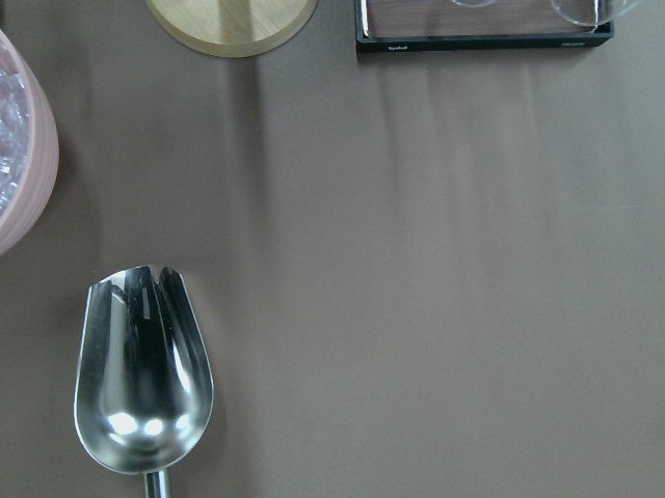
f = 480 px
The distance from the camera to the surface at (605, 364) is 391 millimeters.
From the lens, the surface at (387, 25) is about 397 millimeters away.
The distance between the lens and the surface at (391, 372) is 383 millimeters.
